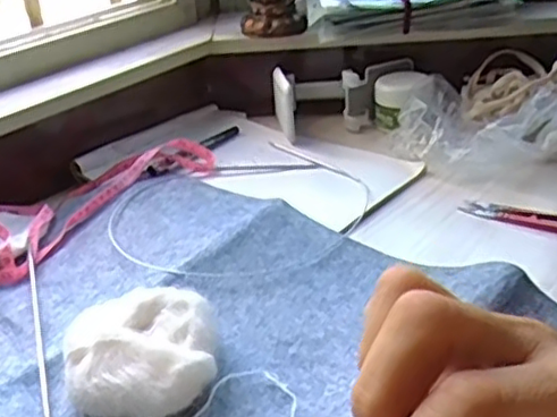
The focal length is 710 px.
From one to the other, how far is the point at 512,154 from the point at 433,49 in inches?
7.87

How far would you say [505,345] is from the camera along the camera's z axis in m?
0.188

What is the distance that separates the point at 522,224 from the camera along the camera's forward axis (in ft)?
1.983

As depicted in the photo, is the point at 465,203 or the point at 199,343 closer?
the point at 199,343

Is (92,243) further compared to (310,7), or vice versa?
(310,7)

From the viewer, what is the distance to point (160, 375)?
0.415 metres

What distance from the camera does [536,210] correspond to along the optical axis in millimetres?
617

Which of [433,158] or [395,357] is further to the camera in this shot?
[433,158]

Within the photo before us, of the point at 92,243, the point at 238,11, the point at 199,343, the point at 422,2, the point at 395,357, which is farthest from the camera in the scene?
the point at 238,11

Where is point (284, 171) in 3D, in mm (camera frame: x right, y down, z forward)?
(6, -38, 729)

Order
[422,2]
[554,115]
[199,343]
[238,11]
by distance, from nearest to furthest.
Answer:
[199,343], [554,115], [422,2], [238,11]

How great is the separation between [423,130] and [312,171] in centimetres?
11.5

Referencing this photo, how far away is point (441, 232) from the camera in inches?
24.02

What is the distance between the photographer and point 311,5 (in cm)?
79.8

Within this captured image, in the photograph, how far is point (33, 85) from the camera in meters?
0.726

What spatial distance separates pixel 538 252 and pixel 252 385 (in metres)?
0.270

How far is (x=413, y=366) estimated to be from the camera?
0.574 ft

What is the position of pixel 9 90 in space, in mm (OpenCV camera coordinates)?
(-276, -122, 712)

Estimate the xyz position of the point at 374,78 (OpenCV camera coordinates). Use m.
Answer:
(0.109, -0.147, 0.809)

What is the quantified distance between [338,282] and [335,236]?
64mm

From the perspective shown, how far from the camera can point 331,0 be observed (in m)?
0.775

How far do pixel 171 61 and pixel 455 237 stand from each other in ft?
1.299

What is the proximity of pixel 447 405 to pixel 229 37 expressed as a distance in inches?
28.04
